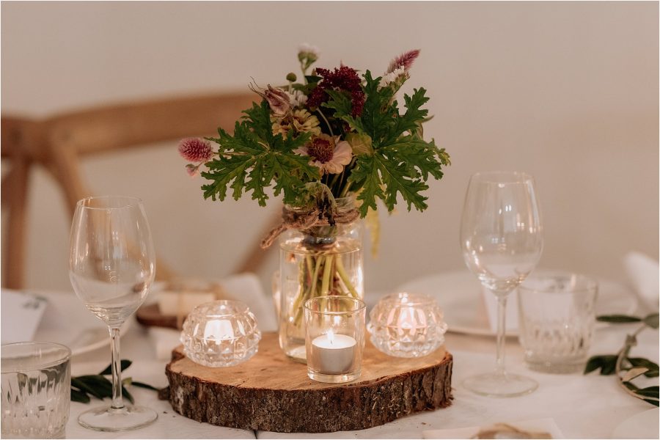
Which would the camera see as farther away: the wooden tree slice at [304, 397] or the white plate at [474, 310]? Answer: white plate
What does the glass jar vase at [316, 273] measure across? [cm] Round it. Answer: 9
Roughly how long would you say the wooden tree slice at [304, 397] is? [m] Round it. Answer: 0.25
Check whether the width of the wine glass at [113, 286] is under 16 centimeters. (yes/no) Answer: yes
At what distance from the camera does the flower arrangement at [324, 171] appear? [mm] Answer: 1084
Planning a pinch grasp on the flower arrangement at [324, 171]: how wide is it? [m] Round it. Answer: 0.28
